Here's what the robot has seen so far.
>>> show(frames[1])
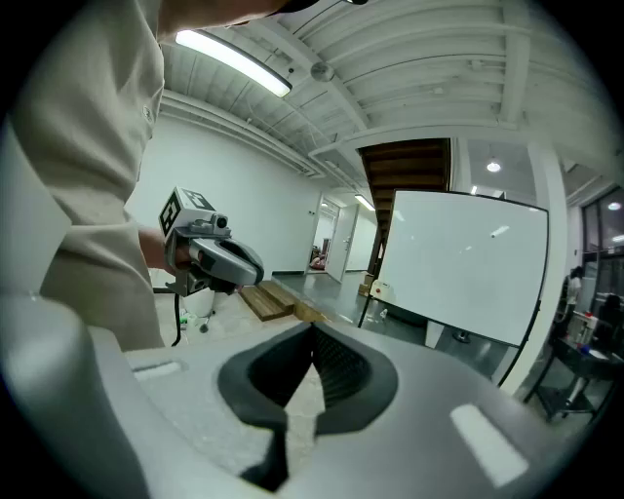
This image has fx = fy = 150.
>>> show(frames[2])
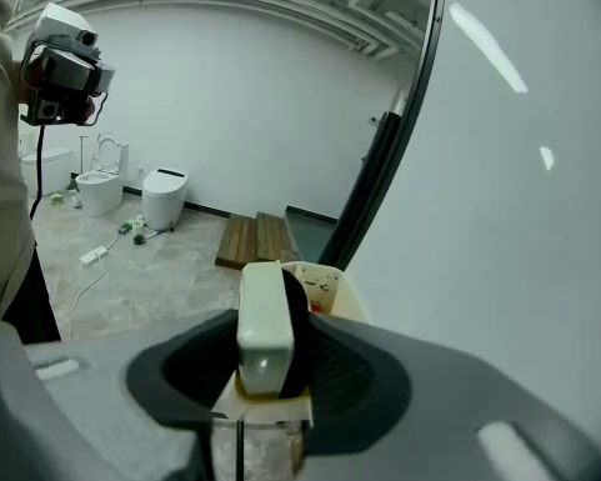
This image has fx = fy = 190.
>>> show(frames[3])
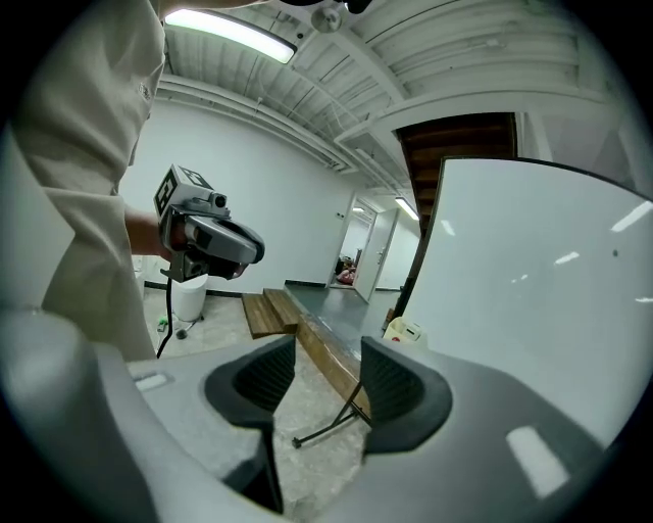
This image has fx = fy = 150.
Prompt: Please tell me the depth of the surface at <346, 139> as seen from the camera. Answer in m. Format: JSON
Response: {"answer_m": 1.71}

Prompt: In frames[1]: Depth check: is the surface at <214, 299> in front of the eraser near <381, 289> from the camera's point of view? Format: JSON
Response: {"answer": false}

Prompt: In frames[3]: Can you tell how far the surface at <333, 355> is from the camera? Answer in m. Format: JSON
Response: {"answer_m": 1.21}

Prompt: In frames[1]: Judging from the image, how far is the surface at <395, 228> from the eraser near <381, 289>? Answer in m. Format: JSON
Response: {"answer_m": 0.46}

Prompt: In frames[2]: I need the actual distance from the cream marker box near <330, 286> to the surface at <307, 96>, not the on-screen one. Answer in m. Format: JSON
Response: {"answer_m": 2.28}

